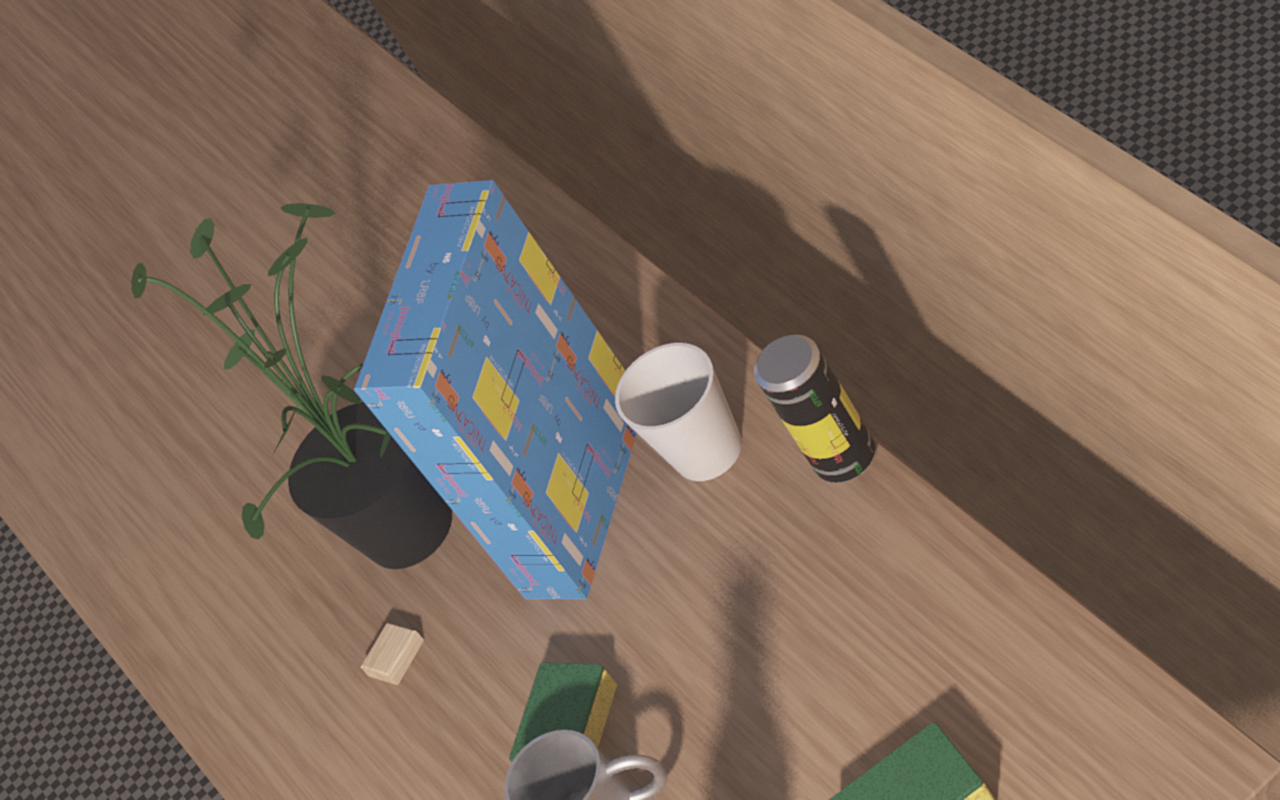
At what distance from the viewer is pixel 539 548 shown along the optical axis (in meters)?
2.245

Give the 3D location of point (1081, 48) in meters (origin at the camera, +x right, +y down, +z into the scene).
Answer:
(0.540, -0.430, 3.505)

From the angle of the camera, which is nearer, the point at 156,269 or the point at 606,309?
the point at 606,309

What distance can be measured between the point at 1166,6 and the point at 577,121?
0.848 meters

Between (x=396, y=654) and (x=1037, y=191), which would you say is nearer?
(x=1037, y=191)

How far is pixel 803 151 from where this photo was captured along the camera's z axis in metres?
2.370

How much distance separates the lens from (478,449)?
2.155 metres

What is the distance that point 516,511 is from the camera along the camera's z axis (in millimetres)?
2205

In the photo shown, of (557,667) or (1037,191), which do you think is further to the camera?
(557,667)

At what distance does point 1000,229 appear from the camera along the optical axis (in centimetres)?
207.5

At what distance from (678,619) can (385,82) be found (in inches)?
30.54

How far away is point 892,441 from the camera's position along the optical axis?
9.702 ft

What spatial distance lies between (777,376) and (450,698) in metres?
0.383

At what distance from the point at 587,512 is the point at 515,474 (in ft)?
0.384

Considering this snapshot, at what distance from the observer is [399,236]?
8.685 feet

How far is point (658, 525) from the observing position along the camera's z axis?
2312mm

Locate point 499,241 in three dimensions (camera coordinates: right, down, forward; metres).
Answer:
(-0.107, -0.121, 2.192)

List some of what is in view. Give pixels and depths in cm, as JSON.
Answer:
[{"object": "sponge", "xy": [566, 702], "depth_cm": 220.3}, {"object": "block", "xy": [392, 653], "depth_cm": 232.4}]
